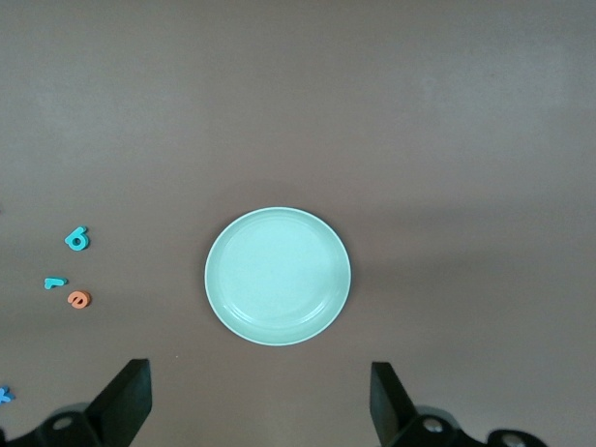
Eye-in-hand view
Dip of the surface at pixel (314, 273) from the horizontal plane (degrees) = 2
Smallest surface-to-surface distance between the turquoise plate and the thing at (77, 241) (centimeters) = 16
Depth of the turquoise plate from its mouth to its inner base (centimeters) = 2
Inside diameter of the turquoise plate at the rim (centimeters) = 19
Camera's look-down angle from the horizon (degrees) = 79
